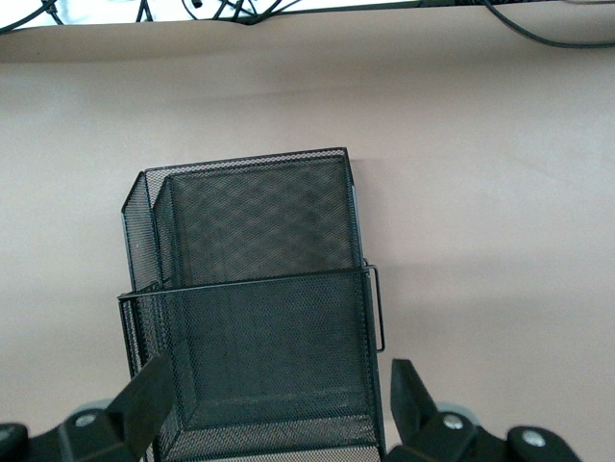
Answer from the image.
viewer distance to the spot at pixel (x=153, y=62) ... 50 cm
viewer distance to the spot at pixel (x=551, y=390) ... 51 cm
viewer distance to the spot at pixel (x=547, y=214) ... 50 cm
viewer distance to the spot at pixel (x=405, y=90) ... 50 cm
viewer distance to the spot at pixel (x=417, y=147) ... 50 cm
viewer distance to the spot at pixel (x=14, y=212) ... 52 cm
